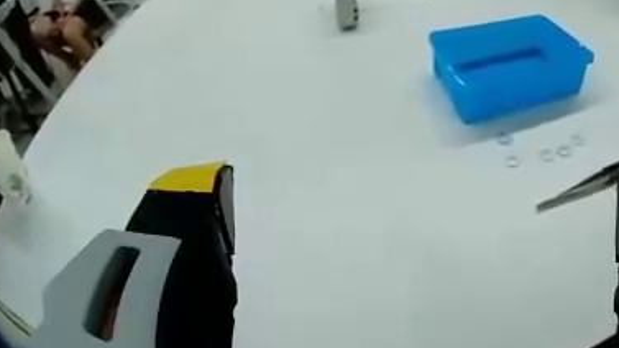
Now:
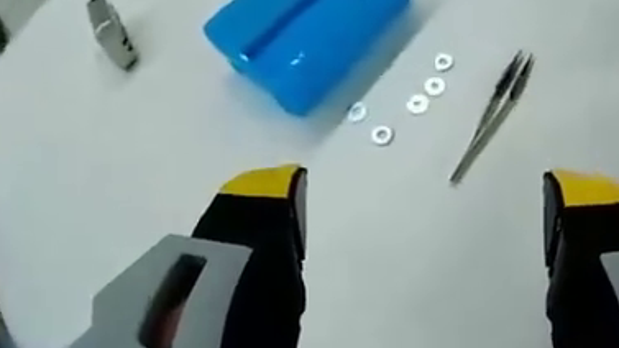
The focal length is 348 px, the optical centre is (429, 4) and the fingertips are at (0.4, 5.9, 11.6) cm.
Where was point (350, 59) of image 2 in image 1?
[518, 106]
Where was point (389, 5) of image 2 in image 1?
[563, 87]
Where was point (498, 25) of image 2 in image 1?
out of view
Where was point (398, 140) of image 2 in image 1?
[521, 169]
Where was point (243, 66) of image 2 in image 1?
[445, 74]
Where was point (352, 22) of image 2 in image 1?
[535, 80]
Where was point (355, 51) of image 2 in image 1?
[524, 103]
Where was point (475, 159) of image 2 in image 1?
[562, 204]
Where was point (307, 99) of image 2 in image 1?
[476, 115]
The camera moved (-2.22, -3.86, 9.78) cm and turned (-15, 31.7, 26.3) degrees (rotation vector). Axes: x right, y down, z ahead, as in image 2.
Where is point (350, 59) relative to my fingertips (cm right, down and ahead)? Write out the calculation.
Match in image 1: (518, 106)
Lens distortion: small
Without the rotation = (518, 106) rotated by (15, -31.7, -26.3) degrees = (341, 9)
Disparity in y = 9 - 59 = -50 px
Pixels from centre = 9 - 4 = 5 px
Depth = (focal length · move down - pixels from centre · move ahead) / disparity = (348 · (-3.86) - 5 · 9.78) / (-50) = (-1343.28 - 48.9) / (-50) = -1392.18 / (-50) = 27.8 cm
Right of the camera ≈ -6.4 cm
Down from the camera ≈ 4.6 cm
Offset = (right, down, depth) - fingertips = (-6.4, 4.6, 27.8) - (0.4, 5.9, 11.6) = (-6.8, -1.3, 16.2) cm
Between the fingers? no
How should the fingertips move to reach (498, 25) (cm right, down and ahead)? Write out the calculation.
Match in image 1: out of view, so can't triangulate
Depth by eye ≈ 30.3 cm
Right of the camera = (x - centre x) · depth / focal length = (498 - 429) · 30.3 / 348 = 6.0 cm
Down from the camera = (y - centre y) · depth / focal length = (25 - 4) · 30.3 / 348 = 1.8 cm
Offset = (right, down, depth) - fingertips = (6.0, 1.8, 30.3) - (0.4, 5.9, 11.6) = (5.6, -4.1, 18.7) cm
Between the fingers? no
